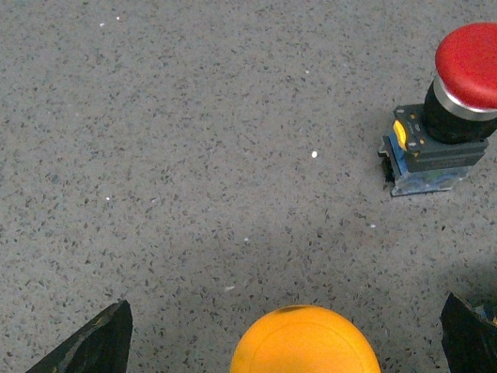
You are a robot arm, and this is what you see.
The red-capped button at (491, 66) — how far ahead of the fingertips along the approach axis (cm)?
Approx. 6.8 centimetres.

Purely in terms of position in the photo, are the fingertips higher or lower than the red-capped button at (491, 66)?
Lower.

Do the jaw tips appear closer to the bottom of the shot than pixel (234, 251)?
Yes.

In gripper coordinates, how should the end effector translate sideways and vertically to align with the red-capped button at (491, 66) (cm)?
Right 8.0 centimetres, then up 5.4 centimetres.

